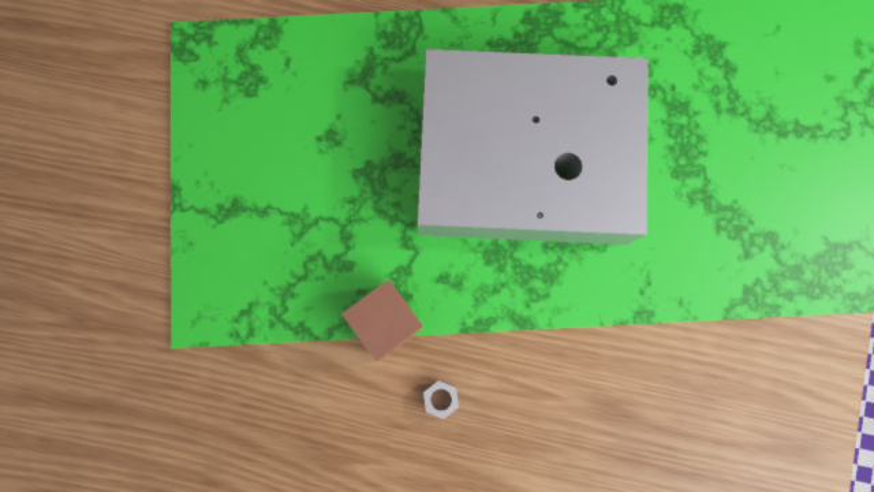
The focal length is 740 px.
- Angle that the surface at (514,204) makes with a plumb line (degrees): 90
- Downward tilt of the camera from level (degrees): 82
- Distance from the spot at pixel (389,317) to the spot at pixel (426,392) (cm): 7
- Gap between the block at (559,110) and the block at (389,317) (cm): 5
